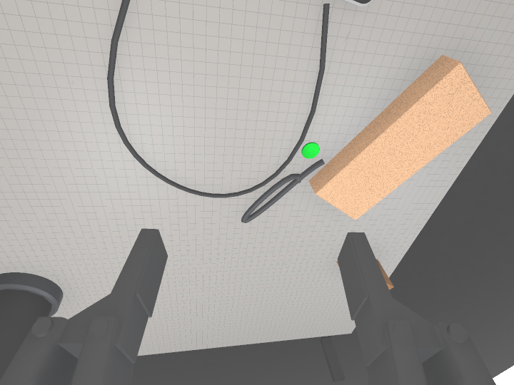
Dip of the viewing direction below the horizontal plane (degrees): 50
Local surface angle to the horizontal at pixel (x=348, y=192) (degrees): 0
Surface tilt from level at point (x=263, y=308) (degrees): 0
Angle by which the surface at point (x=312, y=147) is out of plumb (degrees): 90
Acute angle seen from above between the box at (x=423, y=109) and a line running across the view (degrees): 50
